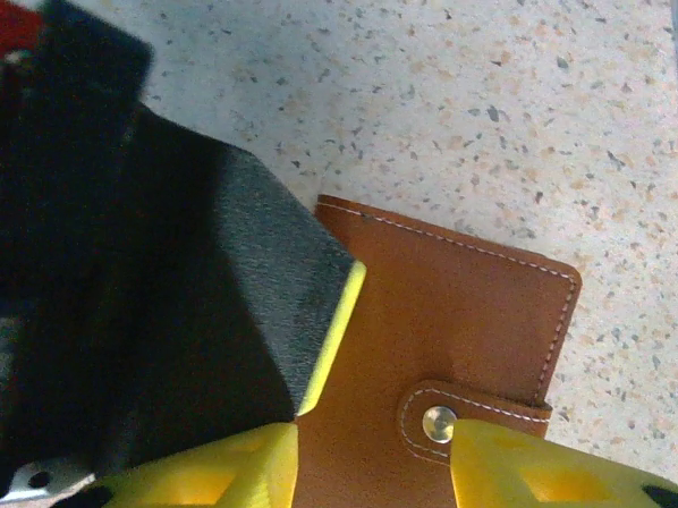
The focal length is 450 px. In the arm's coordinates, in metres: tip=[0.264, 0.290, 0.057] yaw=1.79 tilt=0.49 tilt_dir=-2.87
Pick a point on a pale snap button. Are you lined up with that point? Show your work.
Pale snap button: at (439, 418)
Where the gripper would land: (374, 401)
Error right in the picture ≈ 0.019 m
Error up in the picture ≈ -0.004 m
Picture right, in the arm's axes = (cos(yaw), sin(yaw)) = (cos(1.79), sin(1.79)) = (-0.217, 0.976)
Picture up, in the arm's axes = (-sin(yaw), cos(yaw)) = (-0.976, -0.217)
Move = error right · picture right + error up · picture up = 0.019 · (-0.217, 0.976) + (-0.004) · (-0.976, -0.217) = (0.000, 0.019) m
Target = tip + move = (0.264, 0.290) + (0.000, 0.019) = (0.264, 0.309) m
Distance to move = √(0.000² + 0.019²) = 0.019 m
Lined up (within 0.02 m)? 0.019 < 0.02, so yes
